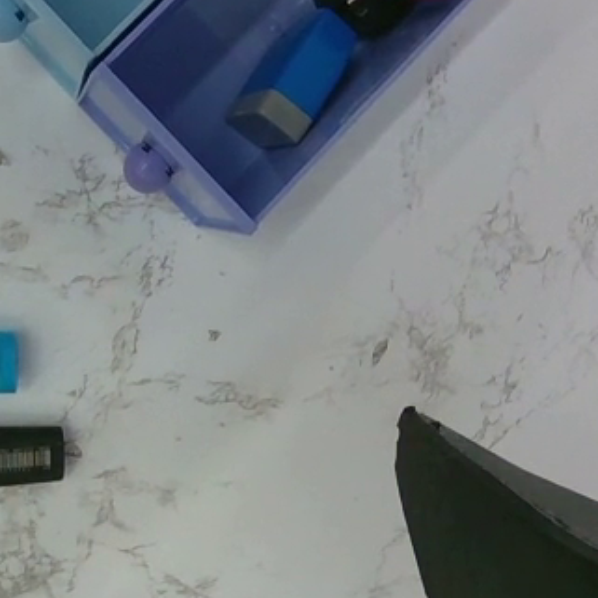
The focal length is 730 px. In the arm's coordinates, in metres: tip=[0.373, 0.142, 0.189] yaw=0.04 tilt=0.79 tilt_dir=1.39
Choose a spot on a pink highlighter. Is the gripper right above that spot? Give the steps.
Pink highlighter: at (25, 455)
Going straight down, the gripper lands at: (108, 341)
Offset right in the picture: about -0.037 m
Offset up in the picture: about -0.046 m
Picture right, in the arm's axes = (cos(yaw), sin(yaw)) = (cos(0.04), sin(0.04)) = (0.999, 0.040)
Picture up, in the arm's axes = (-sin(yaw), cos(yaw)) = (-0.040, 0.999)
Move = offset right * picture right + offset up * picture up = -0.037 * (0.999, 0.040) + (-0.046) * (-0.040, 0.999) = (-0.035, -0.047) m
Target = tip + move = (0.373, 0.142) + (-0.035, -0.047) = (0.338, 0.095) m
Length of the move = sqrt((-0.035)^2 + (-0.047)^2) = 0.059 m
Lined up (within 0.02 m)? 0.059 >= 0.02, so no
